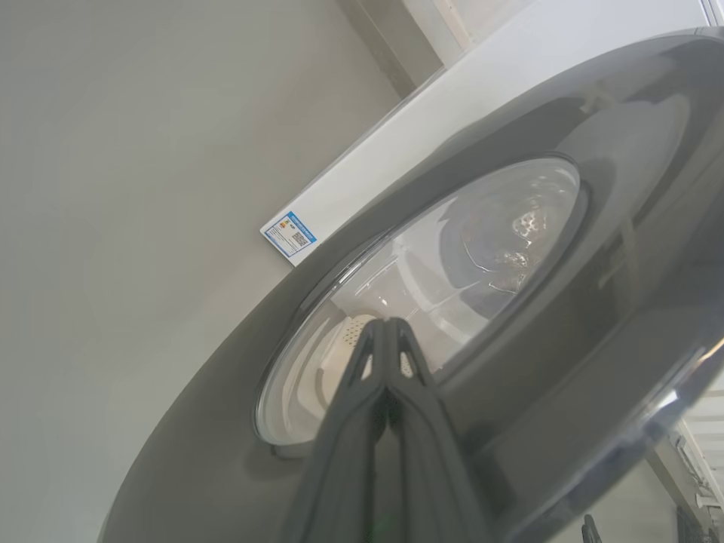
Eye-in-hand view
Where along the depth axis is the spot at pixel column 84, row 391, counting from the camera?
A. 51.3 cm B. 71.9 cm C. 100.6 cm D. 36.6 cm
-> A
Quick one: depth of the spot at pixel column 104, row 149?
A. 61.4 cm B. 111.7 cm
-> A
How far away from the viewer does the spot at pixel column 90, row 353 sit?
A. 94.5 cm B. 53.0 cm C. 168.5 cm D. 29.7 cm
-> B
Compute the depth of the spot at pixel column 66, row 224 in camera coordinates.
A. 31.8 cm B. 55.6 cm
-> B
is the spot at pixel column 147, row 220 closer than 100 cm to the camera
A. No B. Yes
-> B
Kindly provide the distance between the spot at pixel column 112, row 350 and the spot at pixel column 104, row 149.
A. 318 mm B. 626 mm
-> A
